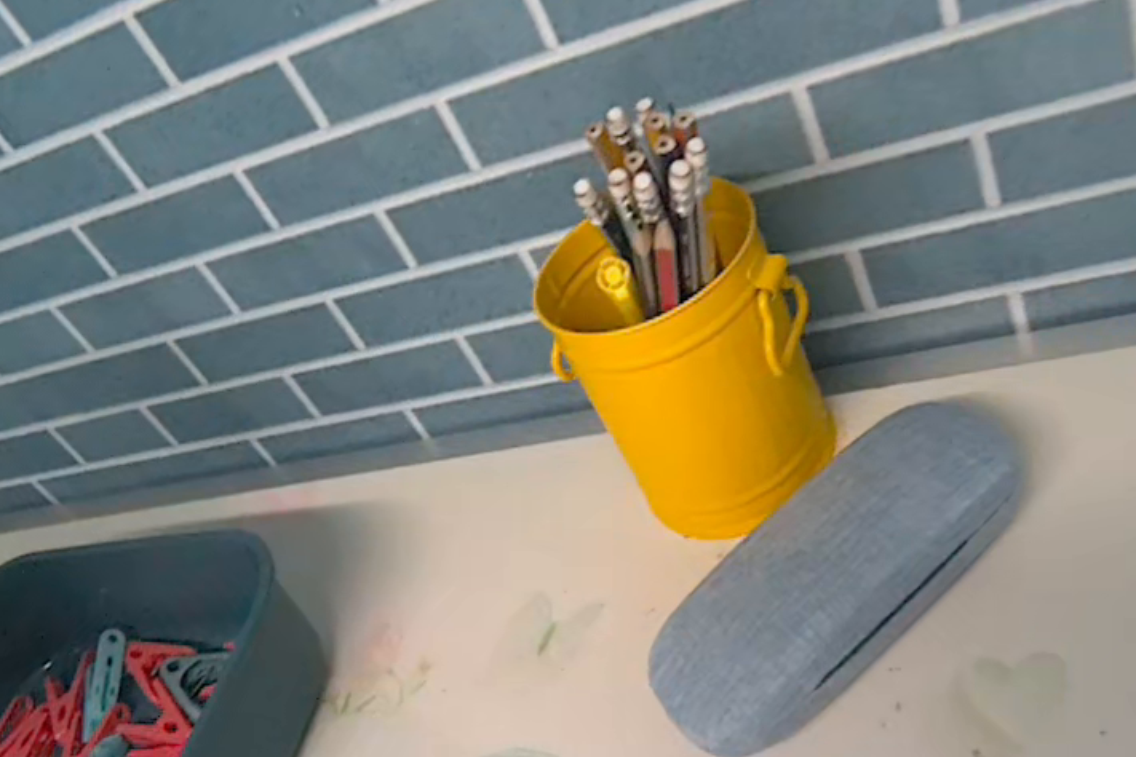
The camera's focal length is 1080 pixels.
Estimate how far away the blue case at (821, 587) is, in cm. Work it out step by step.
True span ≈ 15.9 cm
Edges: (676, 721), (998, 427)
Apparent span = √((998 - 676)² + (721 - 427)²) = 436 px
Depth = focal length · true span / apparent span = 1080 · 15.9 / 436 = 39.4 cm
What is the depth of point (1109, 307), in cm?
49.2
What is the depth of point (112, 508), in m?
0.759
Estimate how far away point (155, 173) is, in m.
0.563
